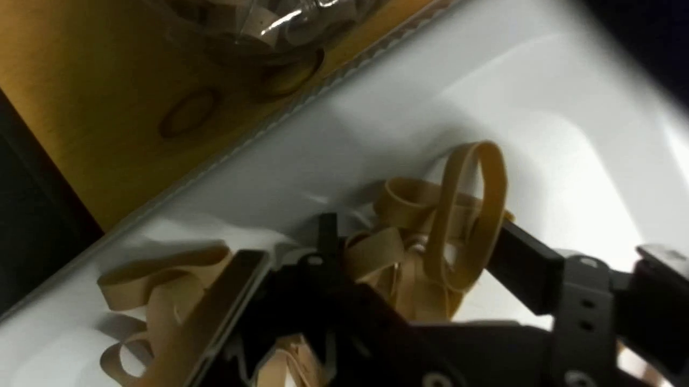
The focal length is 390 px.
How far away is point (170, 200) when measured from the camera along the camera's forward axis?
17.0cm

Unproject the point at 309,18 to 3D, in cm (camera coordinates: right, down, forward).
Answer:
(-1.7, -8.3, 18.6)

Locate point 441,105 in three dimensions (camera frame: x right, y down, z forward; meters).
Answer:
(0.036, -0.033, 0.145)

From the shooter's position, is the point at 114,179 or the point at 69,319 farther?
the point at 114,179

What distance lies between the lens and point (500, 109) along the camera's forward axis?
14.5cm

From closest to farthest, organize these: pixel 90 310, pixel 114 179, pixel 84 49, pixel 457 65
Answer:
1. pixel 457 65
2. pixel 90 310
3. pixel 84 49
4. pixel 114 179

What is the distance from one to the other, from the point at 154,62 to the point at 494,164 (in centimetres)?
27.6

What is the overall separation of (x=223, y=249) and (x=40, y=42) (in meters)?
0.270

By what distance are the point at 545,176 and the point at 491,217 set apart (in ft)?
0.109

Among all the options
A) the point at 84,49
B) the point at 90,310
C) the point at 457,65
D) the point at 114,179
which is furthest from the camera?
the point at 114,179

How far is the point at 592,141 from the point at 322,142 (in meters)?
0.103

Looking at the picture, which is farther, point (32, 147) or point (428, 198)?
point (32, 147)

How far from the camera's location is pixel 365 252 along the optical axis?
13.7 cm

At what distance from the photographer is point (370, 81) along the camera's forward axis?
142 mm

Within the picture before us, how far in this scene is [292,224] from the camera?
0.169 m

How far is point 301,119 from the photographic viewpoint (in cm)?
15.0

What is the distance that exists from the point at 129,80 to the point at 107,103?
28 mm

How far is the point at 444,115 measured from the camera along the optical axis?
5.78 inches

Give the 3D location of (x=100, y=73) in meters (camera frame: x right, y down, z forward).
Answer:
(-0.192, -0.096, 0.312)

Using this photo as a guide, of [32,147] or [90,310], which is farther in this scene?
[32,147]

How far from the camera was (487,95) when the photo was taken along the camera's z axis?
5.63 inches

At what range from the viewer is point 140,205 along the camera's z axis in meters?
0.344

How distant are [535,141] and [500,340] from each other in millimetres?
90
